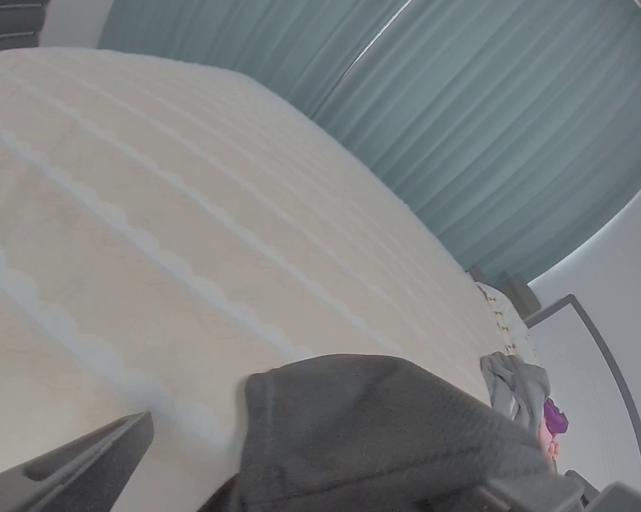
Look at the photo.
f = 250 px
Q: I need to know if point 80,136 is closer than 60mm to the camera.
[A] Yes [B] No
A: B
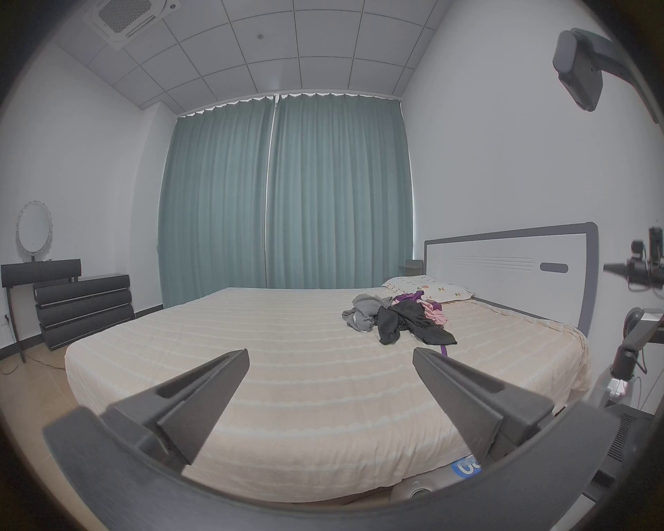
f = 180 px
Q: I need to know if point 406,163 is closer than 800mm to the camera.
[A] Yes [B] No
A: B
